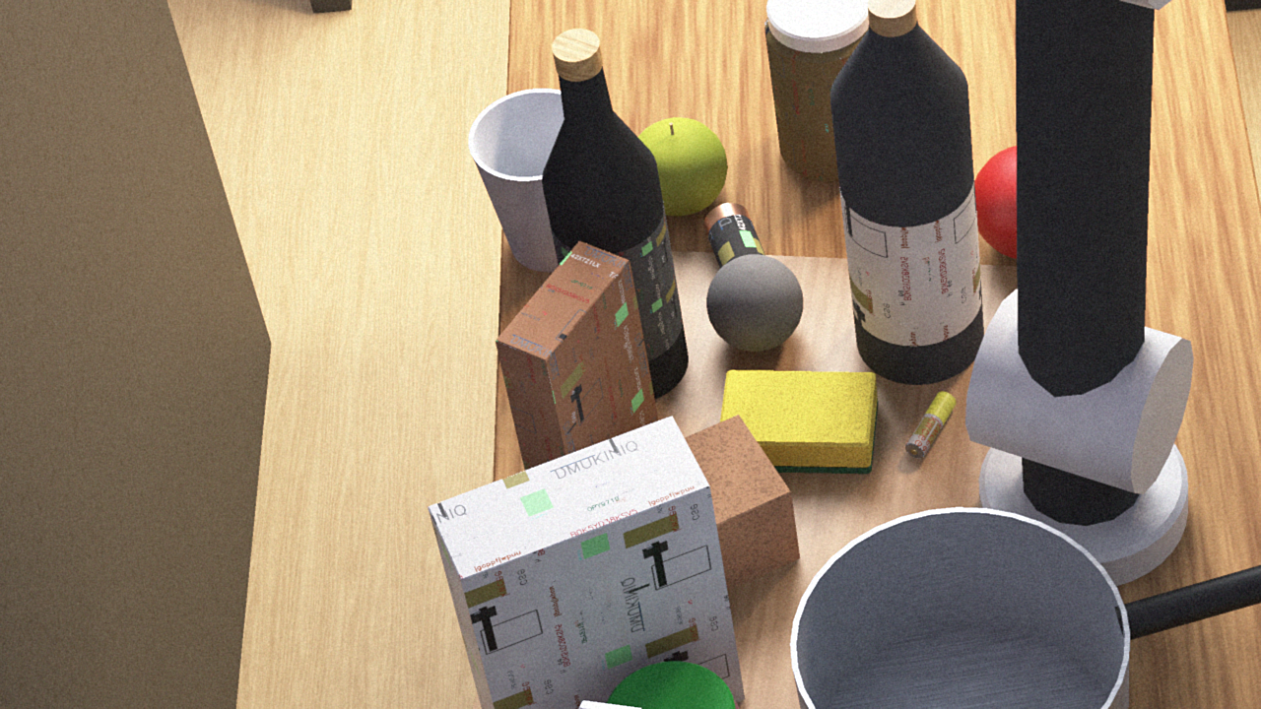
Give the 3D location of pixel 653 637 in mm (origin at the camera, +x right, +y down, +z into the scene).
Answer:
(14, 172, 2004)

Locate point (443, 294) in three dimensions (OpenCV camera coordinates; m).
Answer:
(-0.182, -0.058, 3.215)

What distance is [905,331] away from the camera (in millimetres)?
2200

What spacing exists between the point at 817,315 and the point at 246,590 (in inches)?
34.72

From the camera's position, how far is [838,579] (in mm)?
2016

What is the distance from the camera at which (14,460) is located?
2278 millimetres

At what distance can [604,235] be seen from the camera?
7.007 feet

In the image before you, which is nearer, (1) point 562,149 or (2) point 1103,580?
(2) point 1103,580

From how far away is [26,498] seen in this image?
229.9 cm

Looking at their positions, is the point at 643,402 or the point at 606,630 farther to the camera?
the point at 643,402

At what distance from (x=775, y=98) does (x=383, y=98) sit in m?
1.129

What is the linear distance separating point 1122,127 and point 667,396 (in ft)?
1.623

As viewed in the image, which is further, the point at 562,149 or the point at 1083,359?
the point at 562,149

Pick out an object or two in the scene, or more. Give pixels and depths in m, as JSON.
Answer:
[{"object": "sponge", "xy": [807, 418], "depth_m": 2.191}, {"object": "jar", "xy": [809, 76], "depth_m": 2.296}]

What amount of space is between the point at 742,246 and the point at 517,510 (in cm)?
43.0

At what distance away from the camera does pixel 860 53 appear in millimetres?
2066

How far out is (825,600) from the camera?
2013 mm

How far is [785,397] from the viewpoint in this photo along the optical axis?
2.206 m
